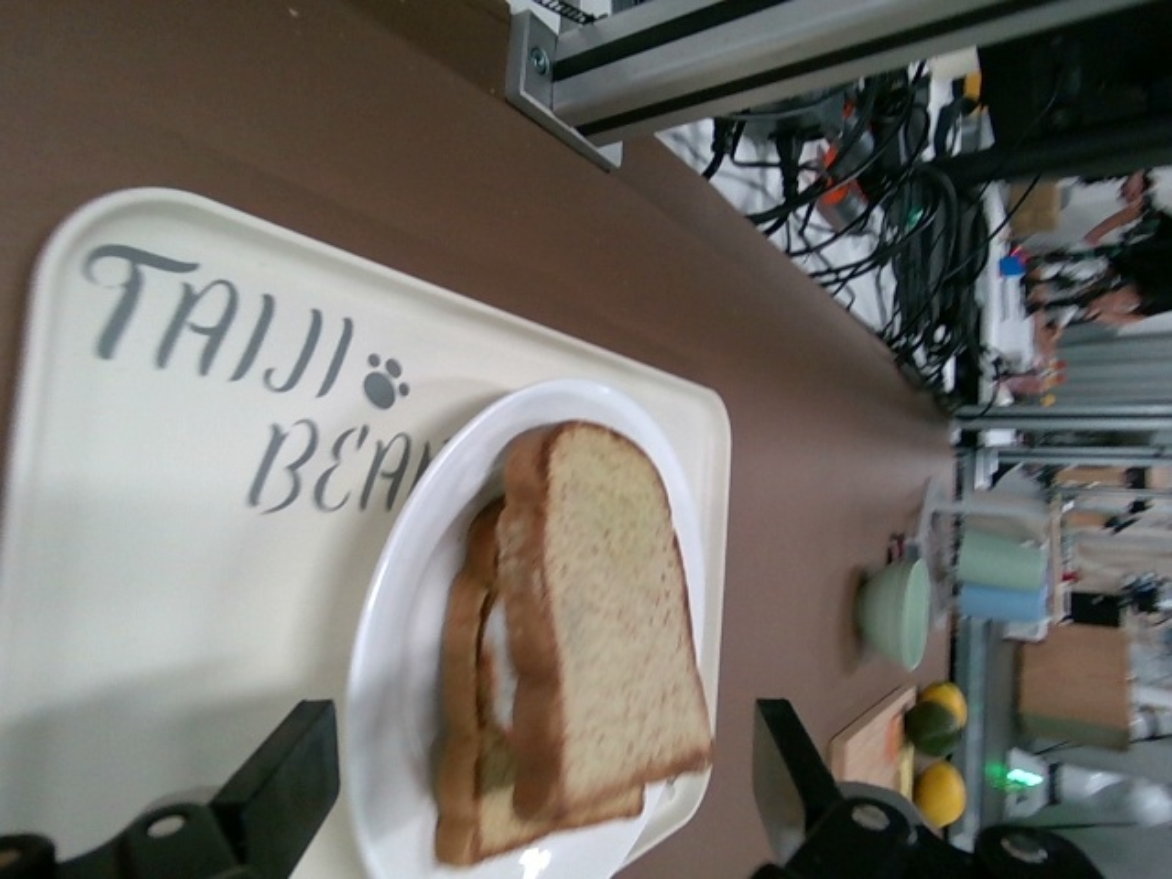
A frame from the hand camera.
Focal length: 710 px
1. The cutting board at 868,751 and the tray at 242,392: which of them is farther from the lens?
the cutting board
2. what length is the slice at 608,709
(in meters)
approx. 0.134m
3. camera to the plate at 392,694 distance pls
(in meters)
approx. 0.256m
